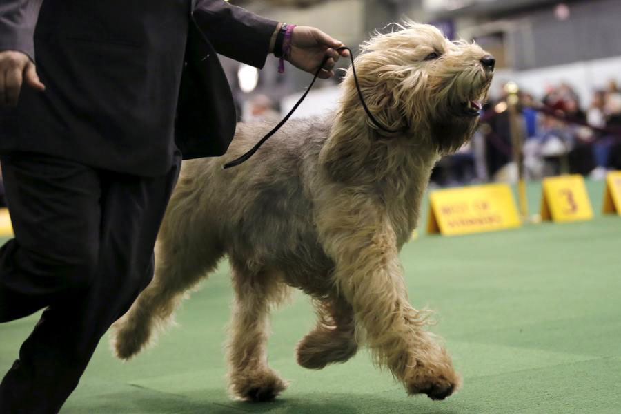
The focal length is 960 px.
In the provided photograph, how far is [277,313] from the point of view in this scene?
19.4ft

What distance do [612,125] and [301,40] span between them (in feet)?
49.0

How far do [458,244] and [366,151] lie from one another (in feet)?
20.1

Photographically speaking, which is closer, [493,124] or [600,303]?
[600,303]

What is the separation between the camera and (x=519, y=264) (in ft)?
24.6

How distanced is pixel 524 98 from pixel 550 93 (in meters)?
3.18

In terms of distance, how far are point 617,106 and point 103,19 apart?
51.1 ft

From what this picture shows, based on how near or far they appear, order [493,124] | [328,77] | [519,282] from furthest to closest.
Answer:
[493,124] > [519,282] > [328,77]

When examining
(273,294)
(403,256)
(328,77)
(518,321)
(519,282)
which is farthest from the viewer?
(403,256)

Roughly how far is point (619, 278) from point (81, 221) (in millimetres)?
4652

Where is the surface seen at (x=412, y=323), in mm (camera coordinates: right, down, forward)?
(335, 382, 3133)

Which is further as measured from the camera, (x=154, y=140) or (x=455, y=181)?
(x=455, y=181)

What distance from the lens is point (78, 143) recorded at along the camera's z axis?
8.23ft

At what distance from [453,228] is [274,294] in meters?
6.62

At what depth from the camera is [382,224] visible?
331cm

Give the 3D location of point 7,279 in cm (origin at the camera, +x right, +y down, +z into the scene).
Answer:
(-79, 19, 251)

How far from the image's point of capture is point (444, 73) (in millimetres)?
3285

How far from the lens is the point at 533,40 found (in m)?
23.1

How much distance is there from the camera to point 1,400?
2.60m

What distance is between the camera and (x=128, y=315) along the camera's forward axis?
13.7 feet

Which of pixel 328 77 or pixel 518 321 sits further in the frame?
pixel 518 321

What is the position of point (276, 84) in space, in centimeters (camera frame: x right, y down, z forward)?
(-79, -283, 2219)

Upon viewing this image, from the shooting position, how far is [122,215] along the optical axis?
2611mm
